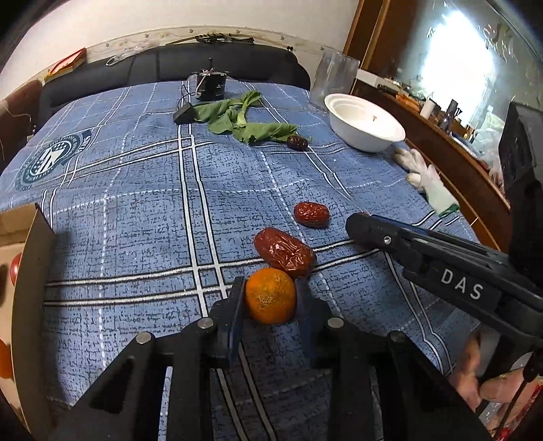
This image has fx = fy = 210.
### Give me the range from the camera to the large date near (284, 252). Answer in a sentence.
It's roughly 12.9 centimetres from the lens.

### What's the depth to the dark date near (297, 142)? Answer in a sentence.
It's about 24.5 centimetres away.

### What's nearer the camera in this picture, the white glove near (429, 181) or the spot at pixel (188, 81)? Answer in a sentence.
The white glove near (429, 181) is nearer the lens.

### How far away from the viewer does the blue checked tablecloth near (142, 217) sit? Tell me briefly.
About 13.9 centimetres from the camera.

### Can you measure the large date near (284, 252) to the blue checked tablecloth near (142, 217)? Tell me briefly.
About 11.0 centimetres.

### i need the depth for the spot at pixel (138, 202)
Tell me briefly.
About 14.6 centimetres.

